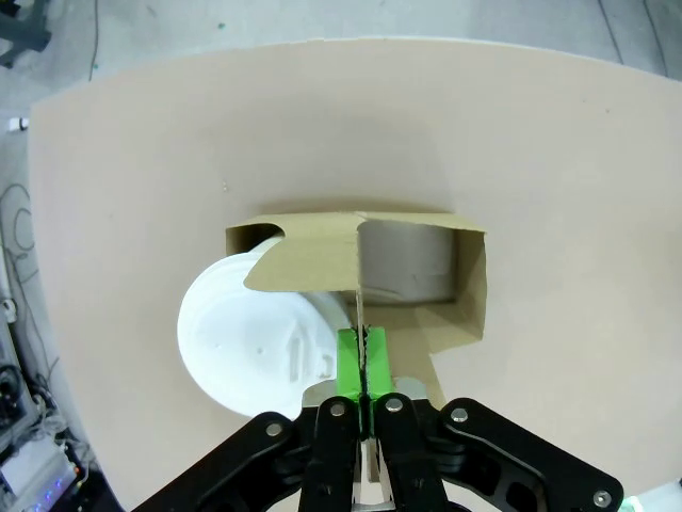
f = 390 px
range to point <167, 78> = 31.7 cm.
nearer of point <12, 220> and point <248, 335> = Point <248, 335>.
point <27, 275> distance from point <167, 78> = 178.6 cm.
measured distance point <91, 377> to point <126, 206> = 22.5 cm.
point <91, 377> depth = 39.5 cm.
